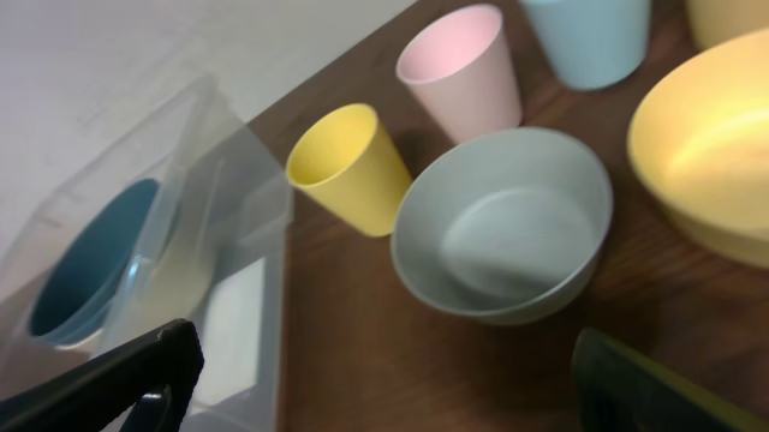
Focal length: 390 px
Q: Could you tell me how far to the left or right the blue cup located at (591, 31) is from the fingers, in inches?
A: Just about 5.0 inches to the right.
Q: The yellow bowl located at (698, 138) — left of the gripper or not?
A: no
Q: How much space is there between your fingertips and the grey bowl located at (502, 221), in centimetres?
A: Around 18.2 centimetres to the grey bowl located at (502, 221).
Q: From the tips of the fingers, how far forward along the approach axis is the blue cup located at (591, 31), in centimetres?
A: The blue cup located at (591, 31): 19.1 centimetres.
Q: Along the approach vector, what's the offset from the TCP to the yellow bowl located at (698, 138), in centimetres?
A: 13.9 centimetres in the pointing direction.
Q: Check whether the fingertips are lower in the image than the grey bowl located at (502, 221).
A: Yes.
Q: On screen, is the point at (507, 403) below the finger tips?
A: Yes.
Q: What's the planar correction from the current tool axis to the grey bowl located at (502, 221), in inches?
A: To center the grey bowl located at (502, 221) on the tool axis, the gripper moves 3.1 inches to the right and 1.5 inches down.
